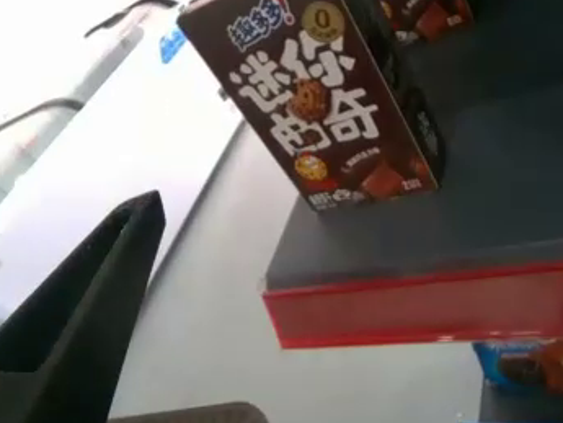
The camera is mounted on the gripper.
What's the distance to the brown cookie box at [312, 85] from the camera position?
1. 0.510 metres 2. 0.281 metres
2
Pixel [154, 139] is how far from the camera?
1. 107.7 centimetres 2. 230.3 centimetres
2
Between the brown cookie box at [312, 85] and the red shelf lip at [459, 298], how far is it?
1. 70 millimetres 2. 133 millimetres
2
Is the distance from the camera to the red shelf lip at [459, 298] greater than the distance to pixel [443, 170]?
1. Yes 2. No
2
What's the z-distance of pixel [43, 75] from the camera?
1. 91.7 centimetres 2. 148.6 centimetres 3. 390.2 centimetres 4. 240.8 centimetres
4
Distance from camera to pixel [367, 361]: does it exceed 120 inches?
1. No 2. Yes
1
